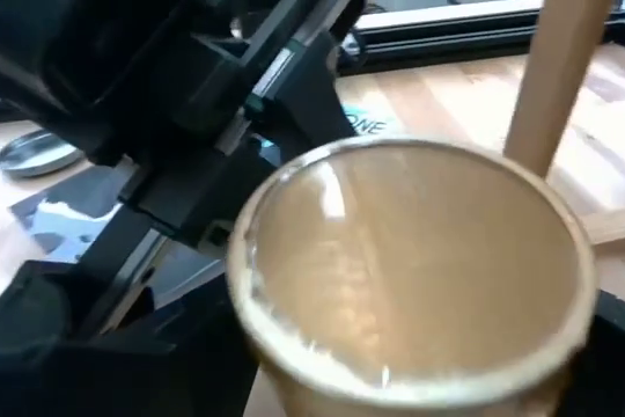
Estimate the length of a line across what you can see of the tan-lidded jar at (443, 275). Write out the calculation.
True size ≈ 6.4 cm
Edge pixels: (229, 277), (595, 274)
Size in pixels = √((595 - 229)² + (277 - 274)²) = 366 px
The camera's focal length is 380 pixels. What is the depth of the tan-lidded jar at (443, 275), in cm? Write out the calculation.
Depth = focal length × true size / size in pixels = 380 × 6.4 / 366 = 6.6 cm
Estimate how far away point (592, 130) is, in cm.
28.2
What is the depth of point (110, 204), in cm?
22.7
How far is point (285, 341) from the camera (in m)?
0.059
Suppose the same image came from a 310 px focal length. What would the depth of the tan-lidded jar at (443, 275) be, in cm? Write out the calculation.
Depth = focal length × true size / size in pixels = 310 × 6.4 / 366 = 5.4 cm
